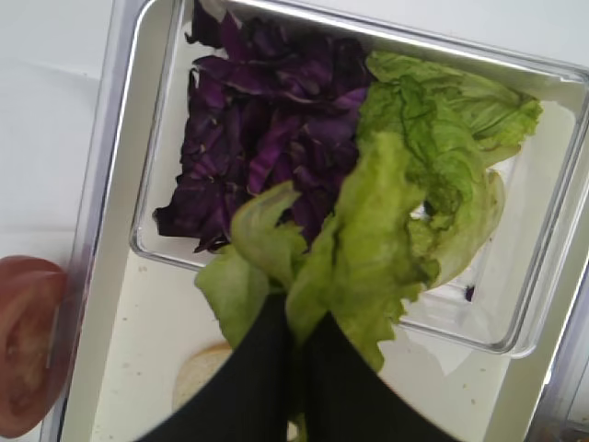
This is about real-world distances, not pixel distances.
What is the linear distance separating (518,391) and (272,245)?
22.1cm

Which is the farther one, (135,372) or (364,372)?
(135,372)

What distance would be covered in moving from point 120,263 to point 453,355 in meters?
0.205

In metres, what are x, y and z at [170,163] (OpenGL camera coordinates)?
(-0.071, 0.024, -0.251)

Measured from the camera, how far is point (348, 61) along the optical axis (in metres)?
0.227

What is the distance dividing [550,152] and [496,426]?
16.2cm

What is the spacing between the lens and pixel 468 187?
0.232m

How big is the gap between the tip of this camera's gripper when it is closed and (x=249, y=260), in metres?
0.023

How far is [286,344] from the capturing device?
96mm

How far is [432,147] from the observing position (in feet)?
0.741

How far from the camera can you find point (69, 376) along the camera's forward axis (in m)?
0.265

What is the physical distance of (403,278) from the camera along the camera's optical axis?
0.119 metres

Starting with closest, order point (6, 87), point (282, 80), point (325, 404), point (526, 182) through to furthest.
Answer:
point (325, 404) → point (282, 80) → point (526, 182) → point (6, 87)

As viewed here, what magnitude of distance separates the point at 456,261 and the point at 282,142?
4.44 inches

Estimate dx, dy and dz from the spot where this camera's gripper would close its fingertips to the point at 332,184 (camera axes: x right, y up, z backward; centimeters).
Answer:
(1.9, 4.5, -12.2)

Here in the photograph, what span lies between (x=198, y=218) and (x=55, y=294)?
0.087 metres

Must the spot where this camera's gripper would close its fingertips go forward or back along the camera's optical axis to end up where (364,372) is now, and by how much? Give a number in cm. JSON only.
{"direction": "back", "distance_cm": 3.8}

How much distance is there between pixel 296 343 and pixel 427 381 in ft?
0.638

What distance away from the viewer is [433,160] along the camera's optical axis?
0.745ft

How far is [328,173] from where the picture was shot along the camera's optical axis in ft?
0.779

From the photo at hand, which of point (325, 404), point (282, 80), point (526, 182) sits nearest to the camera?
point (325, 404)

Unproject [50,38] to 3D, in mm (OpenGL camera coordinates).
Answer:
(-144, 99, -265)

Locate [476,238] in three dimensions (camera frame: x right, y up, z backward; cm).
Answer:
(9.5, -1.6, -23.9)

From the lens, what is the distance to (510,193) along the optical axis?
251mm

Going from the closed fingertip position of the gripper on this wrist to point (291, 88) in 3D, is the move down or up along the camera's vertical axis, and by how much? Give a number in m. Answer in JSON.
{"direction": "up", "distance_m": 0.091}

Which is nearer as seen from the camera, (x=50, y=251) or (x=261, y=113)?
(x=261, y=113)

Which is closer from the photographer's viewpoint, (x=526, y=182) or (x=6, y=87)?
(x=526, y=182)
